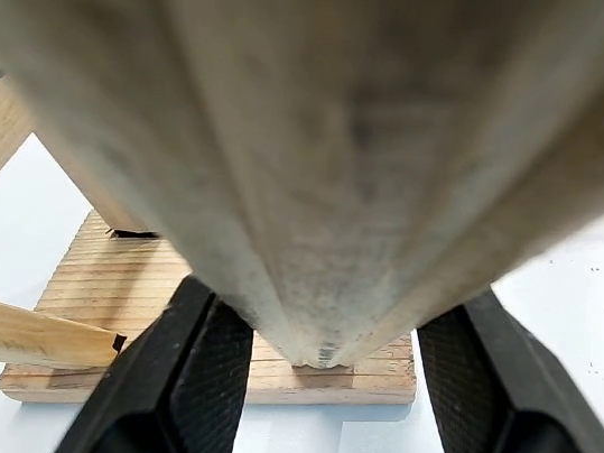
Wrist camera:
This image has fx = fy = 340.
Guess how far the surface at 594,326 is from the lens. -> 7.5 in.
How far is the board at 124,283 from where the picture was taken? -> 8.1 in.
Order the surface at 10,9 and the surface at 262,321 by distance to the camera: which is closest? -> The surface at 10,9.
Compared with the surface at 452,96, is the surface at 393,376 closer to the camera? -> No.
How far into the scene is the surface at 500,65, counting from the camera? -> 1.3 in.
Looking at this photo, what's the depth of the surface at 490,169? -> 1.5 in.
Say how far the surface at 262,321 is from the board at 124,283. -> 6.2 in.
